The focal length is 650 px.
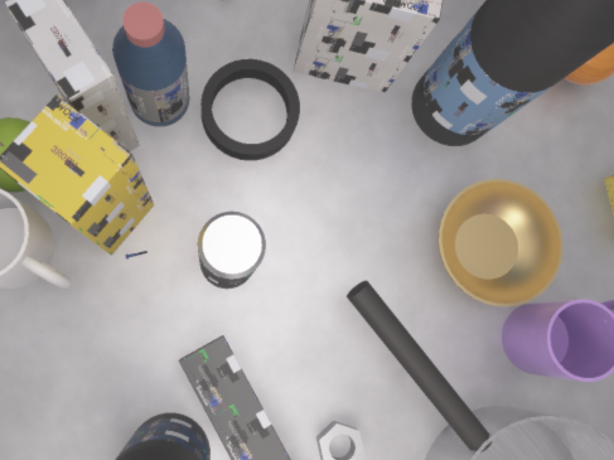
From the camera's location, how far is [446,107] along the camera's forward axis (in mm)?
610

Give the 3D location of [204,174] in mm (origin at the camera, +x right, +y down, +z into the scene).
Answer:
(-101, -55, 639)

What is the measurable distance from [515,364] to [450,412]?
5.73 inches

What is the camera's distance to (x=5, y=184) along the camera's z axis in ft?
1.855

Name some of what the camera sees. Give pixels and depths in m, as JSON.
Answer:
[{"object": "box", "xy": [371, 5], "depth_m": 0.517}, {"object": "bowl", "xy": [501, 242], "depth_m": 0.670}, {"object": "bottle", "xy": [151, 66], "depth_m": 0.513}]

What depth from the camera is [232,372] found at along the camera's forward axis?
57.5cm

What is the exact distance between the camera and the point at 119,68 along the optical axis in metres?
0.525

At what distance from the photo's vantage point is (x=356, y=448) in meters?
0.601

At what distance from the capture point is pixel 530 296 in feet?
2.072

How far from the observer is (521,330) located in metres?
0.620

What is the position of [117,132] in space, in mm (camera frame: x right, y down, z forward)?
(-166, -85, 564)

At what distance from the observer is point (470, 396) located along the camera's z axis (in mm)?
645

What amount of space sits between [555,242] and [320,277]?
23.1cm

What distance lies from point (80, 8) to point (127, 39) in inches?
7.39
